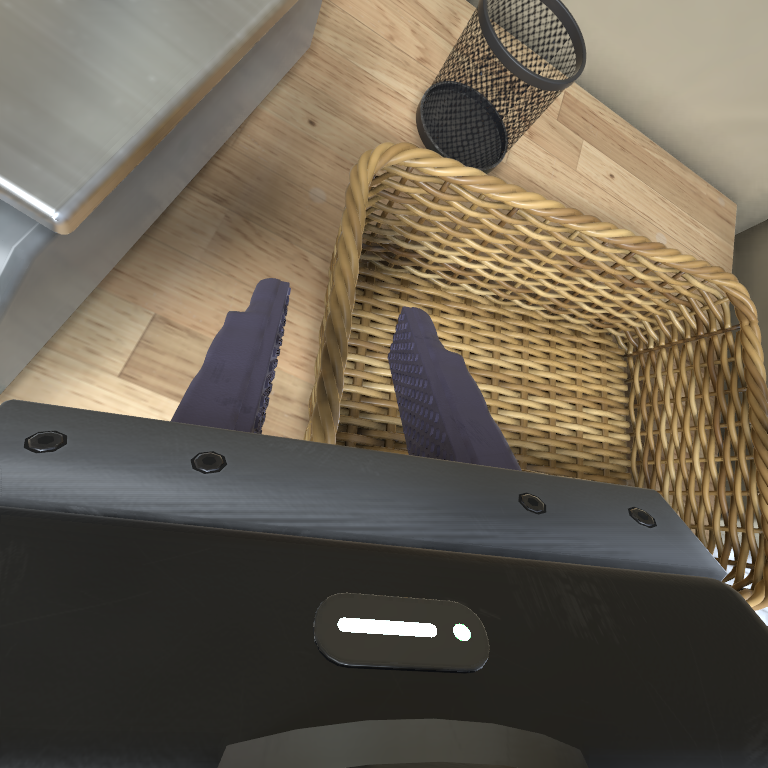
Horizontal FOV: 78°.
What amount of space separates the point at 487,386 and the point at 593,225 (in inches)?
4.83

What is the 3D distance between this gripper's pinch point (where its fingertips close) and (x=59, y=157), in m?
0.12

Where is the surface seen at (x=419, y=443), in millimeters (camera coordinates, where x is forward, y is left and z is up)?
(128, -10, -16)

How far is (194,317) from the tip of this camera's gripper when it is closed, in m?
0.14

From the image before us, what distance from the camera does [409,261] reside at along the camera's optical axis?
0.33m

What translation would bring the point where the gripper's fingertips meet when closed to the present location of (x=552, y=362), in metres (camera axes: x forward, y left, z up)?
(0.181, -0.147, -0.007)

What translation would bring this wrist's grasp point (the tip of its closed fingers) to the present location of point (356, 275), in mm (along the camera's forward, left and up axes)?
(32, -4, 26)

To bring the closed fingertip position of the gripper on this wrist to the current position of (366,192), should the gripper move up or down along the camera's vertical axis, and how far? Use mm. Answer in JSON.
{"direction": "up", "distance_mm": 68}

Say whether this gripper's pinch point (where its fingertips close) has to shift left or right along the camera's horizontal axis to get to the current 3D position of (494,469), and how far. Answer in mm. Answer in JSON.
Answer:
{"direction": "right", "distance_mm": 36}

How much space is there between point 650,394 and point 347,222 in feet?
0.95

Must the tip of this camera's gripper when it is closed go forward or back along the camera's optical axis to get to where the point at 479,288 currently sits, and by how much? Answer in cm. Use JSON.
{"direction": "forward", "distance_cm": 16.4}

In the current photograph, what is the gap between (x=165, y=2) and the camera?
20.1 centimetres

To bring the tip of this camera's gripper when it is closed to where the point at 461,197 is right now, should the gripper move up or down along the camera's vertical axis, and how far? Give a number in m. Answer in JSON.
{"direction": "up", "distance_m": 0.083}

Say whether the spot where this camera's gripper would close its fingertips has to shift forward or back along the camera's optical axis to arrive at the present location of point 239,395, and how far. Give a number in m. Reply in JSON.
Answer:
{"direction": "back", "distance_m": 0.083}

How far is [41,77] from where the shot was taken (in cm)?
17.5

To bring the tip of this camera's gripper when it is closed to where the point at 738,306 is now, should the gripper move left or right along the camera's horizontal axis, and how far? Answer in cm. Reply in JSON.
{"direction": "right", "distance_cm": 26.1}

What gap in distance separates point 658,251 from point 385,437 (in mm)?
210

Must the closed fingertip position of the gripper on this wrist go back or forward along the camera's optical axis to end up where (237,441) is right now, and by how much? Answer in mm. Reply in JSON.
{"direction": "back", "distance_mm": 112}

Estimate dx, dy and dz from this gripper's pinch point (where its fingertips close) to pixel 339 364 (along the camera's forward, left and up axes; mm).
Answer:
(16, 2, -16)

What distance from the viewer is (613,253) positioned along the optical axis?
30.8cm
